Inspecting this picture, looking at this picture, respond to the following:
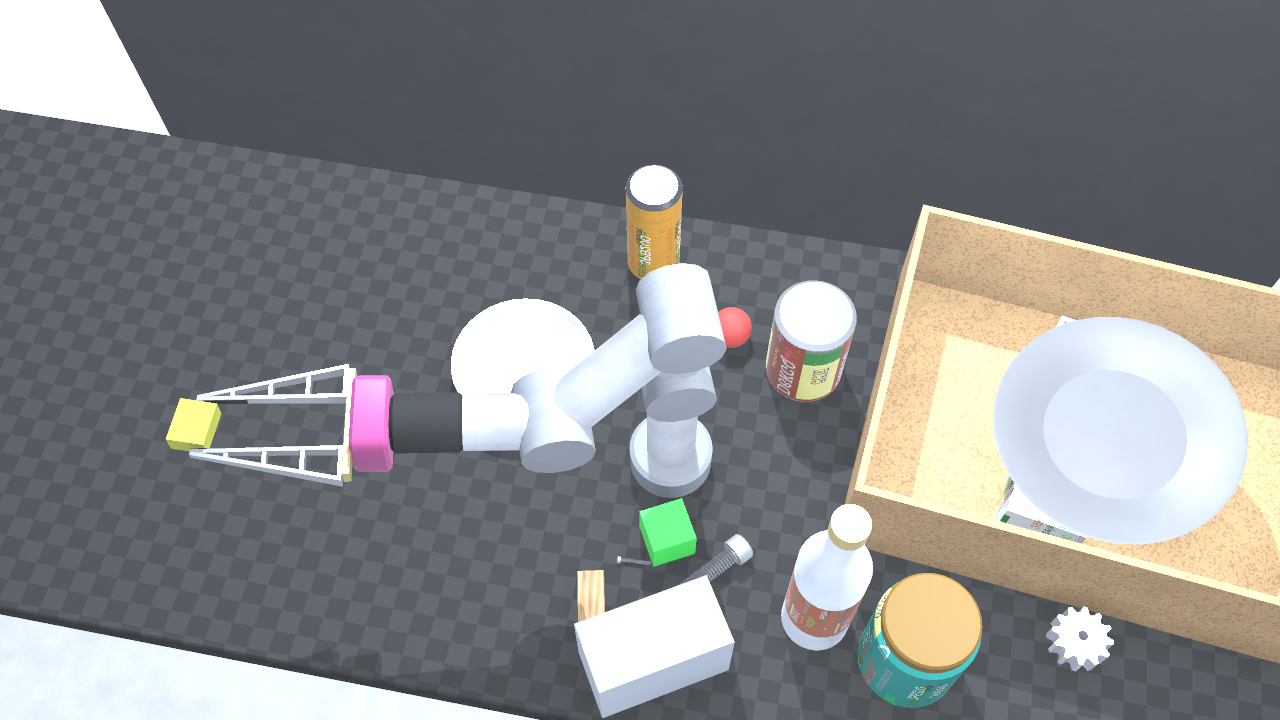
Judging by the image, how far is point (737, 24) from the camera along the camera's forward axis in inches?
60.34

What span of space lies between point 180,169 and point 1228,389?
1061mm

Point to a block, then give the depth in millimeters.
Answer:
(590, 593), 1131 millimeters

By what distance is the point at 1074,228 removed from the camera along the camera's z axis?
175.1 cm

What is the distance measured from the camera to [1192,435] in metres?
1.127

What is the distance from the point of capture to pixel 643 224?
3.991 ft

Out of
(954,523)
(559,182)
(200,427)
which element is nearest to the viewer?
(200,427)

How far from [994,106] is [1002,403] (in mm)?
560

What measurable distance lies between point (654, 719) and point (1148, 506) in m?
0.460

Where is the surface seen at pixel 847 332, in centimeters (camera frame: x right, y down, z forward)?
(18.6, -2.5, 115.6)

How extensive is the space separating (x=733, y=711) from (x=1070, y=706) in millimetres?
289

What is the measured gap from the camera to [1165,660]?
1125mm

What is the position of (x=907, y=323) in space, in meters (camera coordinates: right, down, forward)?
(0.266, -0.036, 1.282)

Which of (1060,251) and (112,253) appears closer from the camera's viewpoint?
(1060,251)

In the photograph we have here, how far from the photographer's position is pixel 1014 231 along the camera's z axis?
1.193 metres

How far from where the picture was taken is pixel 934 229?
122.5 centimetres

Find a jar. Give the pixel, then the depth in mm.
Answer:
(919, 640), 1013 mm

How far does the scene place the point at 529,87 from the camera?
67.32 inches
